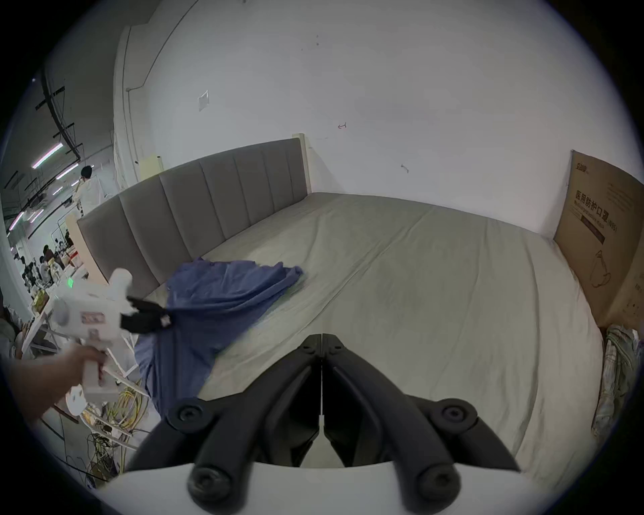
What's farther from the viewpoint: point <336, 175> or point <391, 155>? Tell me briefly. Comparing how far point <336, 175> and point <391, 155> are from the camera, the farther is point <336, 175>.
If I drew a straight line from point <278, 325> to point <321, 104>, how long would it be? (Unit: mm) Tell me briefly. The estimated distance from point <321, 104> to point <278, 325> is 1093 millimetres.
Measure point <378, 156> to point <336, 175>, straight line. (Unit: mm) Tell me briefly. From point <378, 156> to point <336, 175> it is 279 millimetres.
